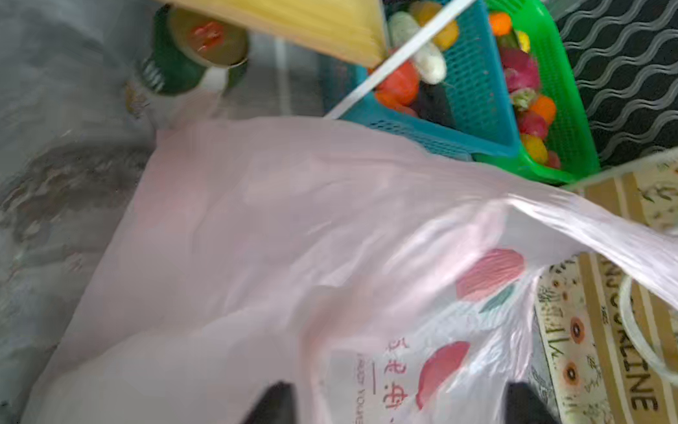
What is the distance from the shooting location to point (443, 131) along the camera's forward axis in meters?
0.443

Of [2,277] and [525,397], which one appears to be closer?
[525,397]

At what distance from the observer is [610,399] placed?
52.4 cm

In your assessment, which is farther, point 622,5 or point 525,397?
point 622,5

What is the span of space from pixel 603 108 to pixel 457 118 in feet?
1.116

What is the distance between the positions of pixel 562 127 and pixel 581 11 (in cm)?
22.9

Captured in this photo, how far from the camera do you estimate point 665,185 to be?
1.684 feet

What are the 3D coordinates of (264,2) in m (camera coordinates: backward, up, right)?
(-0.268, 0.122, -0.045)

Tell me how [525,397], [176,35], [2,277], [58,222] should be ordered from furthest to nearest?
[58,222]
[2,277]
[176,35]
[525,397]

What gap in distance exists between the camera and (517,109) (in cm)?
69.2

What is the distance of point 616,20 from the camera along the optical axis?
0.697 meters

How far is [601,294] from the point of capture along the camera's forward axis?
0.543m

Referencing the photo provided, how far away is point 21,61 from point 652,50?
2.737ft

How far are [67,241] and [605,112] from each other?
788 millimetres

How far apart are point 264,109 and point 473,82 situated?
305 mm

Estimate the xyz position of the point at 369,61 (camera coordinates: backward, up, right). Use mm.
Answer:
(-317, 107, 24)

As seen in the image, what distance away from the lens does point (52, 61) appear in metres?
0.353

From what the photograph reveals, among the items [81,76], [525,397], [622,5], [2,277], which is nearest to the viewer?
[525,397]

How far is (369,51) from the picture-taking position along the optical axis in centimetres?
31.3

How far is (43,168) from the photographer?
1.094 feet

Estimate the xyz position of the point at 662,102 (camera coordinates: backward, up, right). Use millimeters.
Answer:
(-633, 169, 537)

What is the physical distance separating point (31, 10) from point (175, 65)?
0.149 m

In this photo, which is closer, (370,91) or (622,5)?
(370,91)
